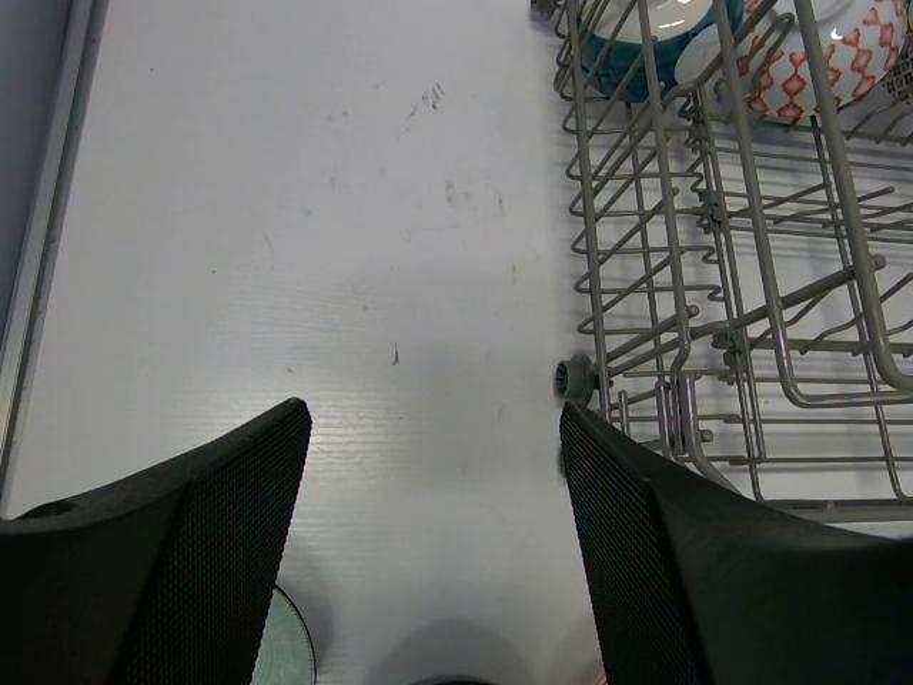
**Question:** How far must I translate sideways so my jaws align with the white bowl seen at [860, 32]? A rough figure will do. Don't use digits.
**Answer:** right by twenty-seven centimetres

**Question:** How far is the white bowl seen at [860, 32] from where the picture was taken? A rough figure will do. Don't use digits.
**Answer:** thirty-seven centimetres

